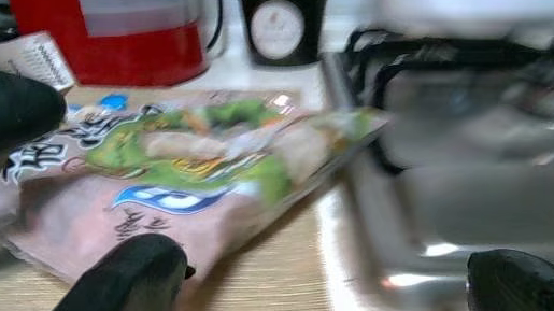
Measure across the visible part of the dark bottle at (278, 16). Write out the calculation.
True size ≈ 8.5 cm
Edge pixels: (244, 16), (323, 16)
Size in pixels = 323 - 244 = 79 px
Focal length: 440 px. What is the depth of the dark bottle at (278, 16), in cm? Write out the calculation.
Distance = focal length × true size / size in pixels = 440 × 8.5 / 79 = 47.3 cm
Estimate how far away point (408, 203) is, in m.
0.161
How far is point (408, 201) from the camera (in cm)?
16.2
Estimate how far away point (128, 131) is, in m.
0.201
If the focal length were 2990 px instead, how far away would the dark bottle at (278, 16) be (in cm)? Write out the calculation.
Distance = focal length × true size / size in pixels = 2990 × 8.5 / 79 = 321.7 cm
